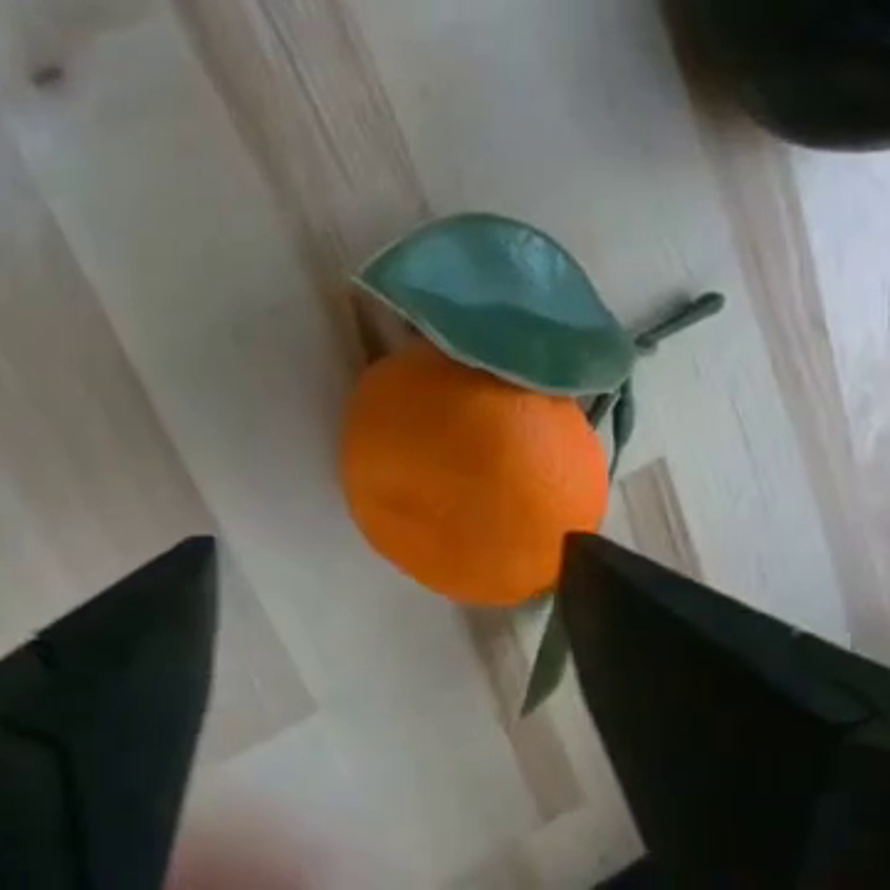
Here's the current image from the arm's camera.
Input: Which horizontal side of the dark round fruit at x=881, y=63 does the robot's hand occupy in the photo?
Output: Left
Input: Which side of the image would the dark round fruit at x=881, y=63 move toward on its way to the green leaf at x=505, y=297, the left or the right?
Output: Left
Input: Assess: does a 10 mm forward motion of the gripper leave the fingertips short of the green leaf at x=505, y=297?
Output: Yep
